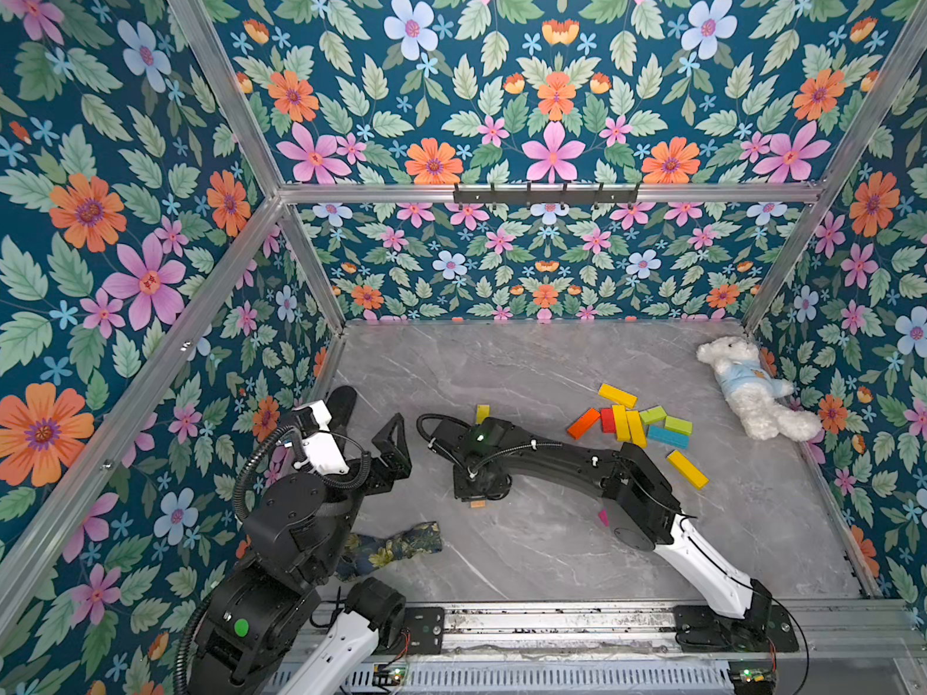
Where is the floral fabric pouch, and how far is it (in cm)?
(361, 554), 79.8 cm
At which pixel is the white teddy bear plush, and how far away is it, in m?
(747, 382), 0.985 m
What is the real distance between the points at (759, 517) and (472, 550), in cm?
58.3
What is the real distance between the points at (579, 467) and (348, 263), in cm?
83.8
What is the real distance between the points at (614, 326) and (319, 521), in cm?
96.5
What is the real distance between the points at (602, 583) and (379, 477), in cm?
50.8
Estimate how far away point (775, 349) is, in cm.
116.6
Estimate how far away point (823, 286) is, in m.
0.980
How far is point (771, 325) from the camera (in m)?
1.183
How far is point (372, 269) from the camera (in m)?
1.124
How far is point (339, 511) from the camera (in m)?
0.483
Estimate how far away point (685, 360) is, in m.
1.146
